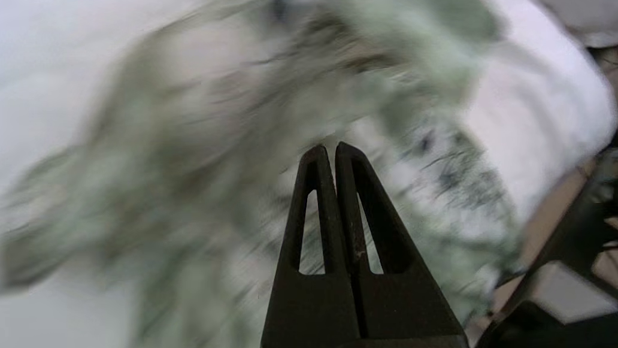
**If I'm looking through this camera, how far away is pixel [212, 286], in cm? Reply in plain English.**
Close to 29.8cm.

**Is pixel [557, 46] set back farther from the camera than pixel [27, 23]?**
Yes.

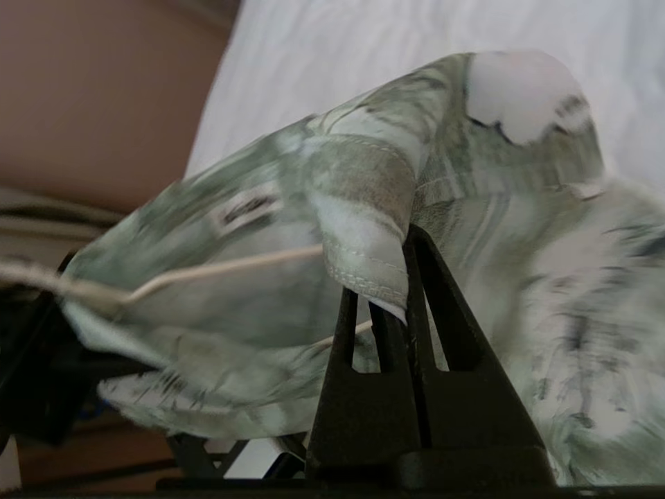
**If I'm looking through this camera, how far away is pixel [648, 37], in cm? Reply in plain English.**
Close to 31.6cm.

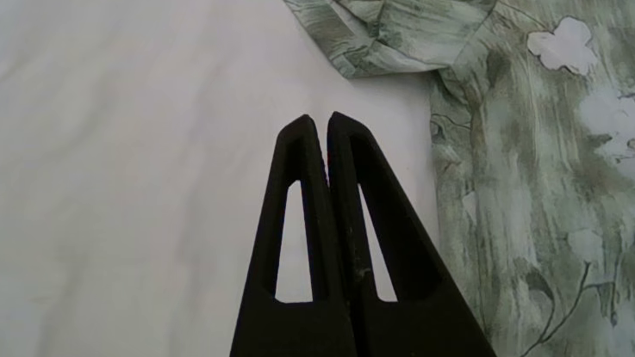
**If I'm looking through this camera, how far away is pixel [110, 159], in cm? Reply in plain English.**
Close to 30.7cm.

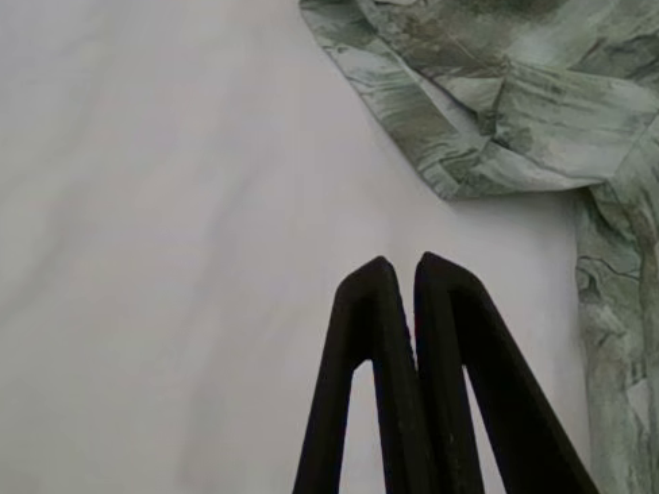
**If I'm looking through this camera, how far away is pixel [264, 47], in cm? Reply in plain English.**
Close to 38.9cm.

